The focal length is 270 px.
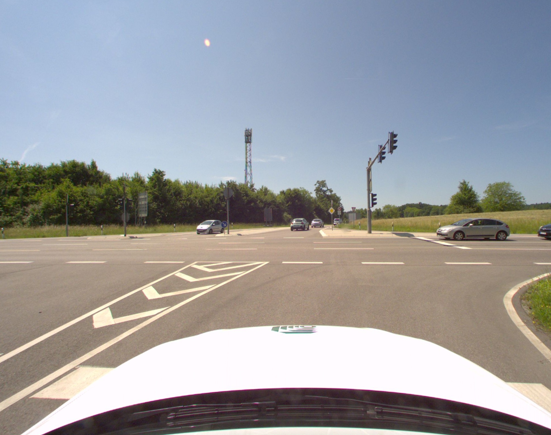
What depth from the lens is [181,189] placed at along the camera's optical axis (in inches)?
2238

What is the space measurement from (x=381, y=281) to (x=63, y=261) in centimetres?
1223

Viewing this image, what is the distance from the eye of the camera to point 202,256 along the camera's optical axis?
1222 cm

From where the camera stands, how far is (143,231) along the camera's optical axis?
33.8 meters

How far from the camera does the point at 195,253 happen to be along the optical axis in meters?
13.2

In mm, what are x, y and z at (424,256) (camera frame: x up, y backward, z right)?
(-1594, -11012, 6205)

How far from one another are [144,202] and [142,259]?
28649mm

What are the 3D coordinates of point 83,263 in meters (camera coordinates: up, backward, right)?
(-1.76, -11.02, -7.38)

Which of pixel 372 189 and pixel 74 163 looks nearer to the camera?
pixel 372 189

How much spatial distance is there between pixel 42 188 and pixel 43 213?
6.46 meters

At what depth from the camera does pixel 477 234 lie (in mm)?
17010

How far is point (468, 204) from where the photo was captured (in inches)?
2819

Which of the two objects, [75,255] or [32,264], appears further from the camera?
[75,255]

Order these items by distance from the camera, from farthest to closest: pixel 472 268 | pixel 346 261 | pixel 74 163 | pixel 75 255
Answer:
pixel 74 163, pixel 75 255, pixel 346 261, pixel 472 268

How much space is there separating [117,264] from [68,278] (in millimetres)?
2543

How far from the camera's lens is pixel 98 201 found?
44281 millimetres

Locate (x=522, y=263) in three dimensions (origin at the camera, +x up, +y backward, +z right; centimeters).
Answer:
(-158, -905, 861)

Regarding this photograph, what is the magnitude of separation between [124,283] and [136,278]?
52 cm

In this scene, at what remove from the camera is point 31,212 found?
41.6 metres

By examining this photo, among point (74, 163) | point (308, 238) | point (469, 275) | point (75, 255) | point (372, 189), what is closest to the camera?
point (469, 275)

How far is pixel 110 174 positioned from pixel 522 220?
62.5 m

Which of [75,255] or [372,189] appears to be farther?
[372,189]

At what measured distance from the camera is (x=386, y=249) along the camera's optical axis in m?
13.5
